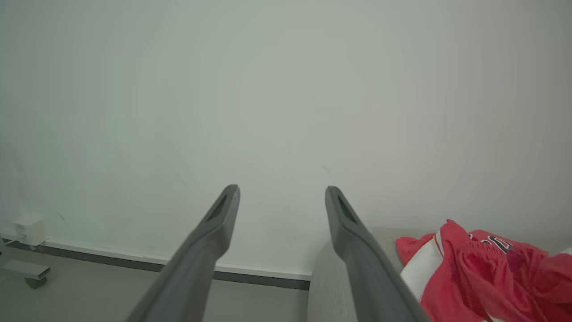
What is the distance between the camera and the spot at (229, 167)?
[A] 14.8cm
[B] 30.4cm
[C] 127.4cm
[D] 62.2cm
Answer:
D
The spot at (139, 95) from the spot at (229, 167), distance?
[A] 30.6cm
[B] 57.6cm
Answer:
A
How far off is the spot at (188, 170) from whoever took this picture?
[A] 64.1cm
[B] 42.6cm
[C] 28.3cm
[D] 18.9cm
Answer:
A
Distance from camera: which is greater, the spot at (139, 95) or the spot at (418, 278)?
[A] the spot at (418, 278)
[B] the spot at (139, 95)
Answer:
B
